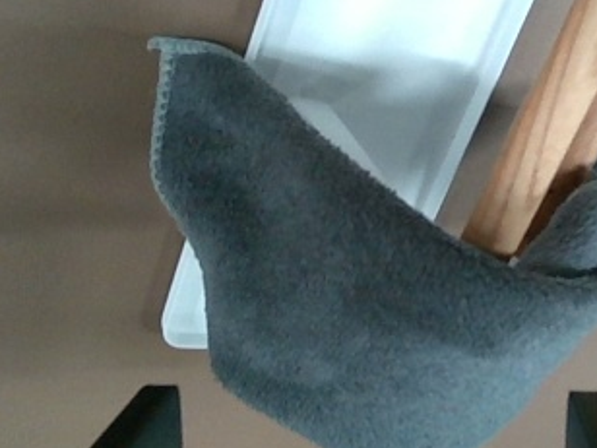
Pixel (557, 398) nearer to the lens than pixel (332, 379)?
=> nope
Pixel (386, 140) nearer to the lens than pixel (235, 305)?
=> nope
Pixel (72, 326) nearer to the lens than pixel (514, 194)?
=> nope
Depth to pixel (539, 371), please. Measure in cm.
=> about 18.7 cm
what's the real distance pixel (72, 326) to pixel (557, 398)
Measure in cm.
=> about 29.6 cm
How far do you reckon pixel (386, 140) is from pixel (235, 305) in cm?
=> about 12.3 cm
How far off is pixel (332, 379) from pixel (514, 194) in cm?
=> about 6.9 cm
